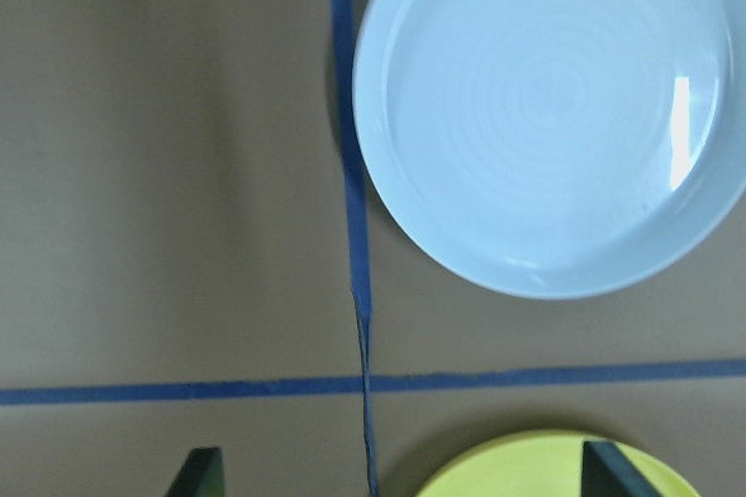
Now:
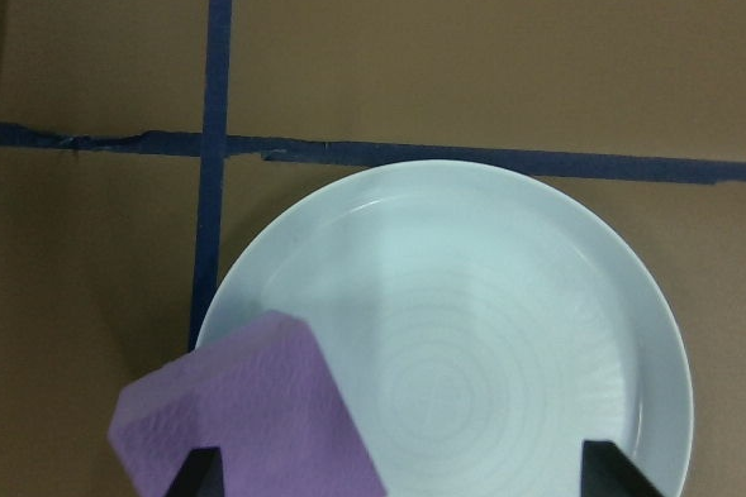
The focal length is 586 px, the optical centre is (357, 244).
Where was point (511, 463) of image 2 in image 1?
[628, 166]
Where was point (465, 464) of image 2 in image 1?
[591, 172]
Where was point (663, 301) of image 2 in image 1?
out of view
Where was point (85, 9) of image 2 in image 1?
out of view
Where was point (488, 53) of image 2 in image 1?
out of view
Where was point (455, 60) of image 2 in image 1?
out of view
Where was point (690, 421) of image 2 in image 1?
out of view
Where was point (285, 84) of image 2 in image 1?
out of view
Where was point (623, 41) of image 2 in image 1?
out of view
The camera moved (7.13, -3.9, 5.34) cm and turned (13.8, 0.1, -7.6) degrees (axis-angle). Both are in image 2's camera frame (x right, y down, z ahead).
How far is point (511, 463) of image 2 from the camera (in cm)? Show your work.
In image 1: (628, 166)
Lens distortion: small
With the camera's turn undone = (628, 166) rotated by (-13.8, -0.1, 7.6) degrees = (627, 344)
Disparity in y = 344 − 463 = -119 px
Pixels from centre = 344 − 244 = 100 px
Depth = (focal length × move down − pixels from centre × move ahead) ÷ disparity = (586 × (-3.9) − 100 × 5.34) ÷ (-119) = (-2285.4 − 534) ÷ (-119) = -2819.4 ÷ (-119) = 23.7 cm
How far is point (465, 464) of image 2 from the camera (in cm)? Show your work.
In image 1: (591, 172)
Lens distortion: small
With the camera's turn undone = (591, 172) rotated by (-13.8, -0.1, 7.6) degrees = (589, 345)
Disparity in x = 589 − 465 = 124 px
Pixels from centre = 589 − 357 = 232 px
Depth = (focal length × move right − pixels from centre × move ahead) ÷ disparity = (586 × 7.13 − 232 × 5.34) ÷ 124 = (4178.18 − 1238.88) ÷ 124 = 2939.3 ÷ 124 = 23.7 cm
